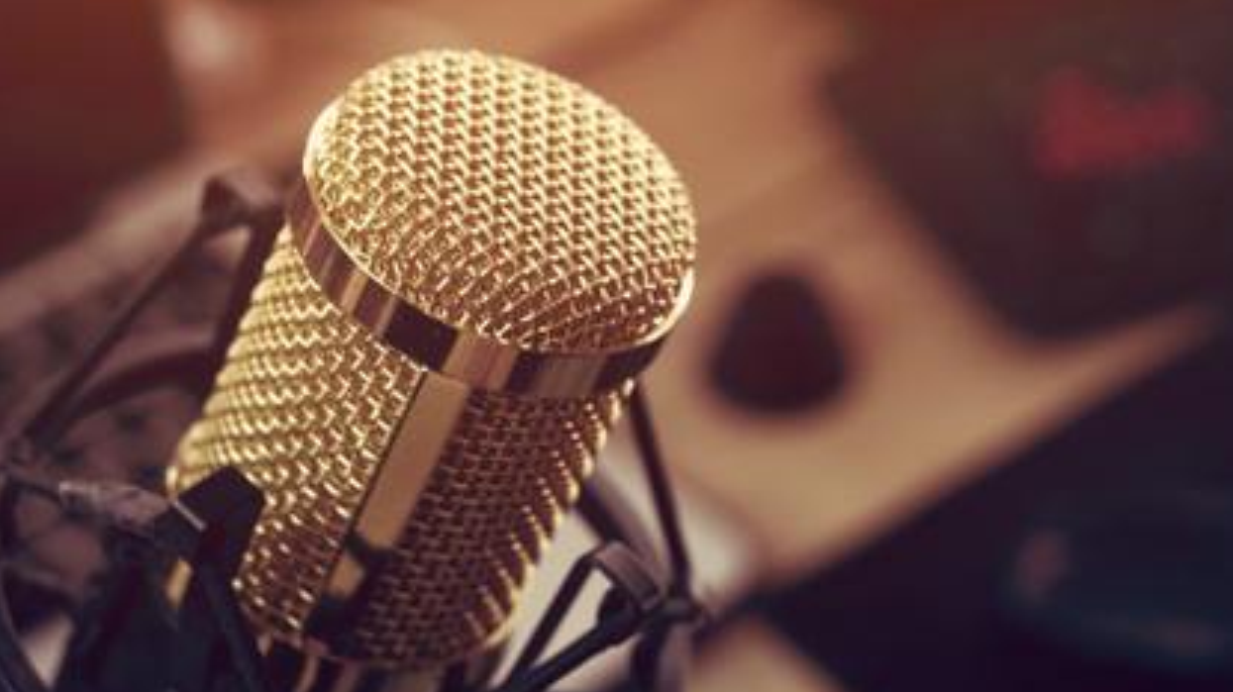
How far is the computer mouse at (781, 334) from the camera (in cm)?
78.8
